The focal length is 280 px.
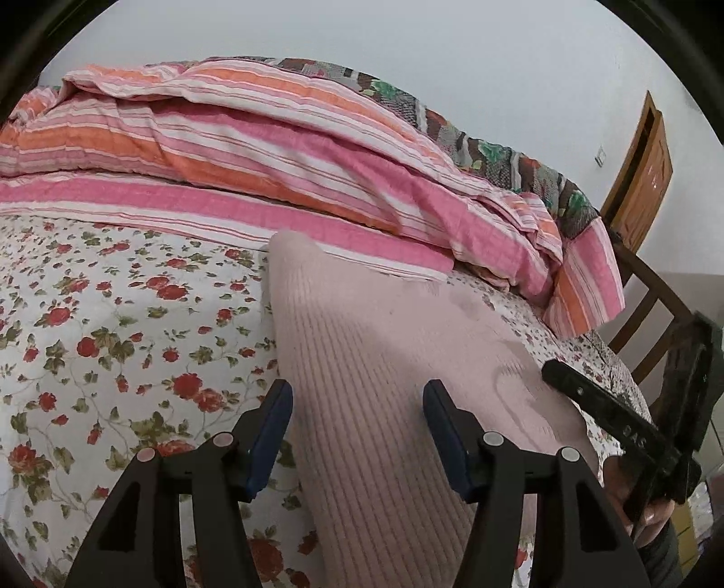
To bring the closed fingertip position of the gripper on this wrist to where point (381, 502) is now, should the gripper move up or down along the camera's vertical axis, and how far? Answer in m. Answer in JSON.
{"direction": "down", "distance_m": 0.037}

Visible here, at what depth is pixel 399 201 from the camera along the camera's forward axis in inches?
14.81

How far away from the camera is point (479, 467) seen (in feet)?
0.218

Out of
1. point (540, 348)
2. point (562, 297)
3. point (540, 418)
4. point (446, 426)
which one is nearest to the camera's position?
point (446, 426)

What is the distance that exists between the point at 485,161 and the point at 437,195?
0.868 feet

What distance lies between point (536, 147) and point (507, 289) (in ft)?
1.744

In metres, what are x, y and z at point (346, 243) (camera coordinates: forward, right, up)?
(0.363, -0.014, 0.095)

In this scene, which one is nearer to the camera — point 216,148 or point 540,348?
point 216,148

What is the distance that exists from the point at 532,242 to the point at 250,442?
612 mm

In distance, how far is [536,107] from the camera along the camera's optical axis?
56.9cm

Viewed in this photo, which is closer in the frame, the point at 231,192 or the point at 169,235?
the point at 169,235

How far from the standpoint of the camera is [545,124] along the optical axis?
0.606m

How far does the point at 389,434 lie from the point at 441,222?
36.6 cm

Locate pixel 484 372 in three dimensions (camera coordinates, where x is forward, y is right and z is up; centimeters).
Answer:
(17.2, 8.6, -4.0)

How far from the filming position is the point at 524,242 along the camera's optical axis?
470 millimetres

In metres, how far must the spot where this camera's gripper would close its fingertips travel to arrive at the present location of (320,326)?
0.051

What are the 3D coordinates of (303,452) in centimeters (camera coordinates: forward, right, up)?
(11.0, -2.4, -6.1)

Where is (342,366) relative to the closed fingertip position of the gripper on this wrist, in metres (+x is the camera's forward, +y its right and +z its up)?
(0.012, -0.008, 0.008)

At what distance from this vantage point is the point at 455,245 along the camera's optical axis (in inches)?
17.08

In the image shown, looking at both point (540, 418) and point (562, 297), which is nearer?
point (540, 418)

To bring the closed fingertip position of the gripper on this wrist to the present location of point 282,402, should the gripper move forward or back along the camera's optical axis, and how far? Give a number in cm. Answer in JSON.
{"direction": "back", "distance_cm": 2.8}

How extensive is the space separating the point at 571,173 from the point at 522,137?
15.71 inches

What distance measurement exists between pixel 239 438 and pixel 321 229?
0.317m

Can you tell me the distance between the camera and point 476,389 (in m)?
0.154

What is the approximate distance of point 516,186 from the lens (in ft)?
1.703

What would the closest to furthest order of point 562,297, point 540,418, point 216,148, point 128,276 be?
point 540,418
point 128,276
point 216,148
point 562,297

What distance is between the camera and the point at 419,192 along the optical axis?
14.68 inches
